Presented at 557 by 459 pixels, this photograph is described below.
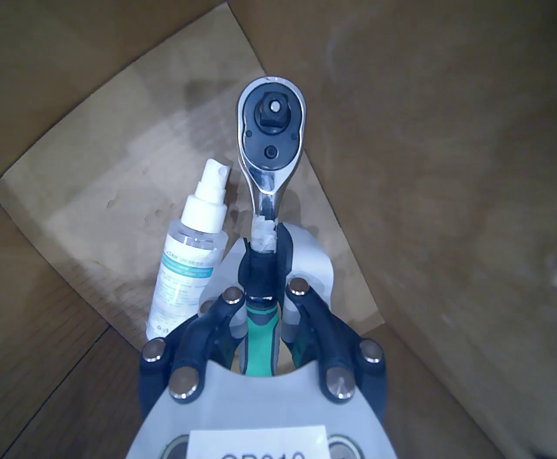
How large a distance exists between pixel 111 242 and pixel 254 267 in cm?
12.7

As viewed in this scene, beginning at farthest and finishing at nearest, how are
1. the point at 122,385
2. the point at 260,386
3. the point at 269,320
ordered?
1. the point at 122,385
2. the point at 269,320
3. the point at 260,386

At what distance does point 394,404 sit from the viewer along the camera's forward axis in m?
0.152

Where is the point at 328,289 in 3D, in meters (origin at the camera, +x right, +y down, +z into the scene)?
(0.024, 0.027, 0.092)

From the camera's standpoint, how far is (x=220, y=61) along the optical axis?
138 millimetres

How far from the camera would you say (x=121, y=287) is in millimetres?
175

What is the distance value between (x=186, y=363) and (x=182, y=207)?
12.2cm

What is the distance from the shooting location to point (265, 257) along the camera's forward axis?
0.113m

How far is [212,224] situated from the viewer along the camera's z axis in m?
0.136

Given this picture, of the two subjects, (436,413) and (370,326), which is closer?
(436,413)

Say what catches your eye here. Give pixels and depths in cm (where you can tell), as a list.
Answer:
- ratchet wrench [270, 129]: 9.2 cm
- clear spray bottle [189, 255]
- box walls [436, 173]

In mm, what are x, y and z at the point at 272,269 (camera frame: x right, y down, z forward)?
(0, 22, 113)

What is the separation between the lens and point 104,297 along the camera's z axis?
0.175m

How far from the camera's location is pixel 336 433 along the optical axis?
5.0 cm

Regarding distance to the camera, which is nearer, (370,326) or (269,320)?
(269,320)

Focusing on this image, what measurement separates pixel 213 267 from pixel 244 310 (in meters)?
0.064

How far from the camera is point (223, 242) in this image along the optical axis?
0.148 meters
